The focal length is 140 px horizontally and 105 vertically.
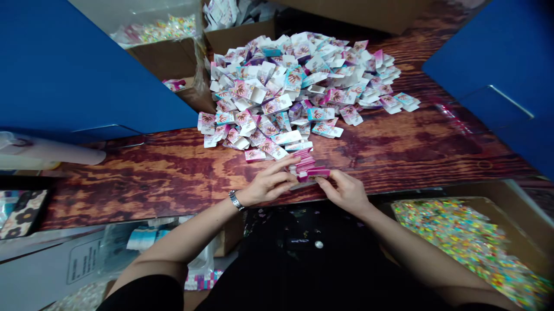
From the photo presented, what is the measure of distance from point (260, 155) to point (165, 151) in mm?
328

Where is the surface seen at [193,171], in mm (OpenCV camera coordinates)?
(-242, 64, 412)

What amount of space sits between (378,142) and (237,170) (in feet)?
1.413

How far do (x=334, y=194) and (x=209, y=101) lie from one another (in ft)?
1.549

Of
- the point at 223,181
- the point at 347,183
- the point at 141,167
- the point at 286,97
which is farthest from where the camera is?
the point at 141,167

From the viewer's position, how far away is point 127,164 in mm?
444

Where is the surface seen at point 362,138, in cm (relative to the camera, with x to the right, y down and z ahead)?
(26.9, -6.5, 40.4)

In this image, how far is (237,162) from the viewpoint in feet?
1.342

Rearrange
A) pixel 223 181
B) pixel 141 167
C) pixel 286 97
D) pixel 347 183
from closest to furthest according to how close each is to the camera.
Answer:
pixel 347 183 < pixel 286 97 < pixel 223 181 < pixel 141 167

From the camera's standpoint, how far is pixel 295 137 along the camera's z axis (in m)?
0.384

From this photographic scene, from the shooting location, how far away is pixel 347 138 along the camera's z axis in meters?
0.410

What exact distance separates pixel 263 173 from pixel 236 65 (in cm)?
44.3

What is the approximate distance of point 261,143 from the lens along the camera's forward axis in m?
0.392

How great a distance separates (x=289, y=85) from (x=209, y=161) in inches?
14.16

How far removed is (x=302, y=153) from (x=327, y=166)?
14.0 centimetres

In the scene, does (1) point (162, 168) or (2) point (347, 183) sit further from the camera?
(1) point (162, 168)

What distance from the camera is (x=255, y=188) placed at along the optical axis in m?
0.249

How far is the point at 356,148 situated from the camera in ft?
1.296

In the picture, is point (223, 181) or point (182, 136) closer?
point (223, 181)

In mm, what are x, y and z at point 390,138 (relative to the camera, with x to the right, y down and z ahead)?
(347, -64, 398)

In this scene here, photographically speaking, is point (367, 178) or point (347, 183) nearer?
point (347, 183)

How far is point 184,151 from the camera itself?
1.451 feet

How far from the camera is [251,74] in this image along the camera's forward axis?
0.358 m
